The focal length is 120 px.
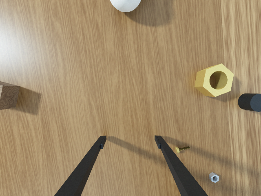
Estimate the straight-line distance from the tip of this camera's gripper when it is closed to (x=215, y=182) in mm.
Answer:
124

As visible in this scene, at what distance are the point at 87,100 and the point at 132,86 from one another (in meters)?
0.058

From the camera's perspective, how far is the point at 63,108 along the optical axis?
146 millimetres

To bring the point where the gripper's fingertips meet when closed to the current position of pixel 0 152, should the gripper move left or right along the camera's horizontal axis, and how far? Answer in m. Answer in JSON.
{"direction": "left", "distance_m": 0.158}

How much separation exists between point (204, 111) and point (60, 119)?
0.588 ft

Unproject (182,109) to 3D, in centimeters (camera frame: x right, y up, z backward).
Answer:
(6.5, -1.4, -15.1)

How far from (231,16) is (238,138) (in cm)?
15.2

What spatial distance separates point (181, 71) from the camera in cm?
14.8

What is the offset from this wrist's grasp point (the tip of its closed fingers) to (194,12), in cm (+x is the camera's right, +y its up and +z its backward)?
(7.7, 15.0, 0.1)

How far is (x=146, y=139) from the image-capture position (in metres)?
0.152

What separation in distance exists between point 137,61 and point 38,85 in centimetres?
12.2

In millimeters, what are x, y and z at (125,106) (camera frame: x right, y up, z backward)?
(-7, -11, -148)

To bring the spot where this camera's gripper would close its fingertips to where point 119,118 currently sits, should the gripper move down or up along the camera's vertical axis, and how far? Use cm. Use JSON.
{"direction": "up", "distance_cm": 2.1}

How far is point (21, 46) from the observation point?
140mm

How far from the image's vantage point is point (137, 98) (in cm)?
14.8

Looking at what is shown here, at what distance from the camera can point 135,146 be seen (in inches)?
5.98

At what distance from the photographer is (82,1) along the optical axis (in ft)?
0.456

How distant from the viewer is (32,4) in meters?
0.137

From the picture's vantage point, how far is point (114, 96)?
0.147 metres

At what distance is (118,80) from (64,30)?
3.35 inches

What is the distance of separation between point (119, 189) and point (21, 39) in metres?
0.216

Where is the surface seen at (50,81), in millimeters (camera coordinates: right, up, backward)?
(-95, 20, -143)
